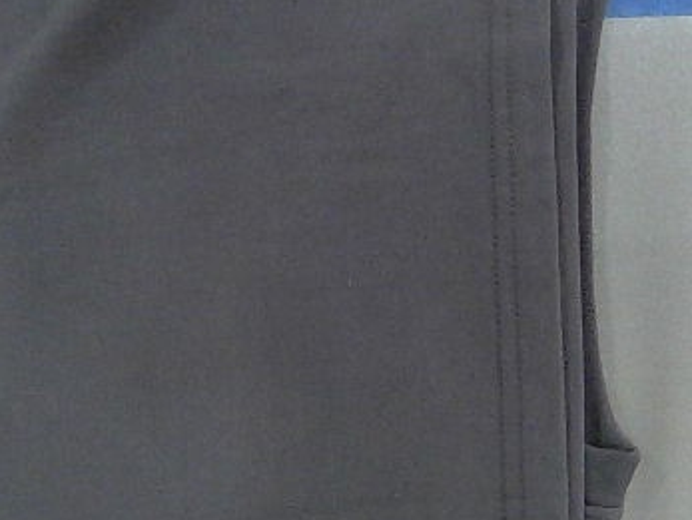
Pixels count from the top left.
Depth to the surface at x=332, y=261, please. 311 millimetres
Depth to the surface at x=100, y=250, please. 325 millimetres
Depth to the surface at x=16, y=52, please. 340 millimetres
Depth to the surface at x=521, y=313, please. 298 millimetres
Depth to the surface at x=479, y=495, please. 293 millimetres
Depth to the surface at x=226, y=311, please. 315 millimetres
